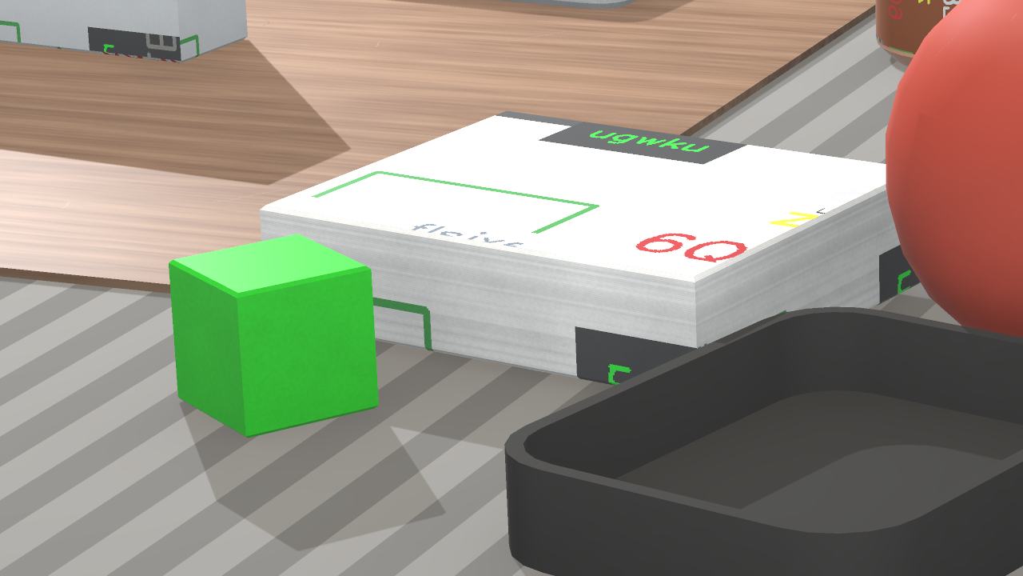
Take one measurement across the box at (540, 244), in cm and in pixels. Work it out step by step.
True size ≈ 12.8 cm
Endpoints: (264, 206), (895, 295)
Apparent size = √((895 - 264)² + (295 - 206)²) = 637 px
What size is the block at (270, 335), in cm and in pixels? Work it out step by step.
True size ≈ 3.9 cm
Endpoints: (175, 343), (374, 328)
Apparent size = √((374 - 175)² + (343 - 328)²) = 200 px
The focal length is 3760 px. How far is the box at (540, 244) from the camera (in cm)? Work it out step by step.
Depth = focal length · true size / apparent size = 3760 · 12.8 / 637 = 75.6 cm
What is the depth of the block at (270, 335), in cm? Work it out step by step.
Depth = focal length · true size / apparent size = 3760 · 3.9 / 200 = 73.3 cm
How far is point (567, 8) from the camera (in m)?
1.02
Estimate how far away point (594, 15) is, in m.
1.01
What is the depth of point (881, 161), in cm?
86.5
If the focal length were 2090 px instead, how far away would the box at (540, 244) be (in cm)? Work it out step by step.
Depth = focal length · true size / apparent size = 2090 · 12.8 / 637 = 42.0 cm
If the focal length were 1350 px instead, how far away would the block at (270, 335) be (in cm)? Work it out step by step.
Depth = focal length · true size / apparent size = 1350 · 3.9 / 200 = 26.3 cm
